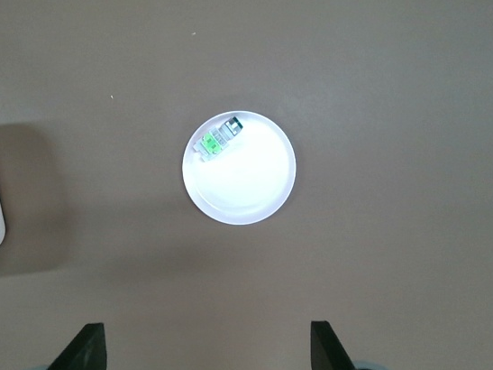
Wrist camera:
the plate located at (240, 187) L/R of the gripper = right
remaining stroke from the gripper tips to the plate located at (240, 187) (inches) = 17
